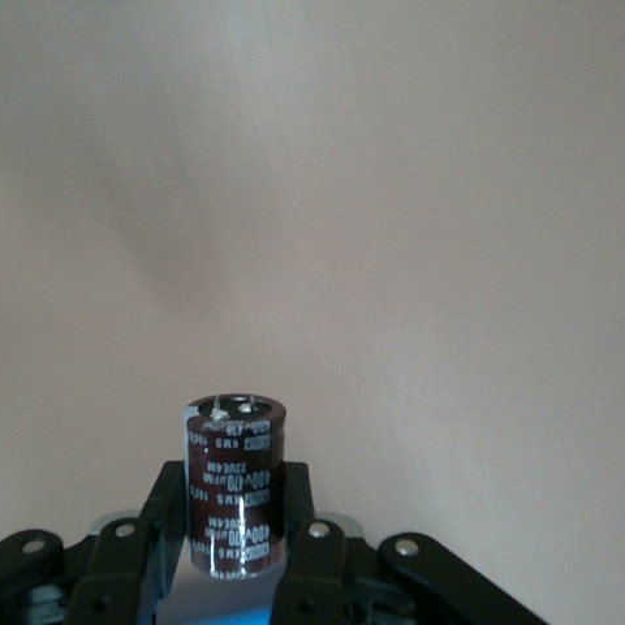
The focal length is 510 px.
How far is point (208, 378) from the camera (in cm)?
29.3
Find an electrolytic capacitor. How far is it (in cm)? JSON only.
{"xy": [232, 483], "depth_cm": 13.2}
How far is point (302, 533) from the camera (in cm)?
11.7
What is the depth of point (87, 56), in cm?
26.5
